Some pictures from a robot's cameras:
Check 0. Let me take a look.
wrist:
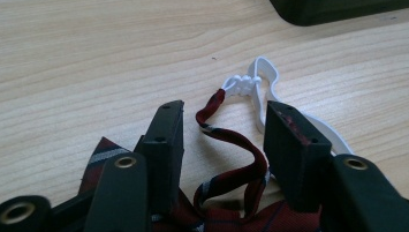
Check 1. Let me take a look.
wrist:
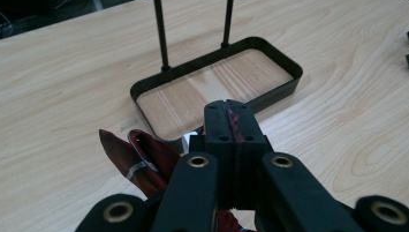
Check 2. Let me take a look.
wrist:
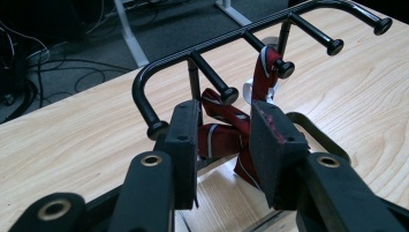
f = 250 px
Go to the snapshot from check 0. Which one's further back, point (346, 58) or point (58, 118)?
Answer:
point (346, 58)
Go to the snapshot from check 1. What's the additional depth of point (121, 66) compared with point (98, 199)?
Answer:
about 11.7 cm
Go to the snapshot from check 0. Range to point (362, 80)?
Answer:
about 16.8 cm
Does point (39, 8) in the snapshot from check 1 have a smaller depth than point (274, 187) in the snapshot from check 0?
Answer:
nope
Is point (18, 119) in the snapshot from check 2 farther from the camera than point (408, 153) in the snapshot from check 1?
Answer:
yep
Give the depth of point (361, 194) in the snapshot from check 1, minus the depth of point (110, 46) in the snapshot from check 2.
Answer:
-134.2 cm
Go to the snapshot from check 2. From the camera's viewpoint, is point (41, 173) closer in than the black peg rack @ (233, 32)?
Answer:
nope
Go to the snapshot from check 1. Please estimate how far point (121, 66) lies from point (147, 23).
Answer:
about 11.2 cm
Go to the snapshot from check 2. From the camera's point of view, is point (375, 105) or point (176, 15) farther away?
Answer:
point (176, 15)
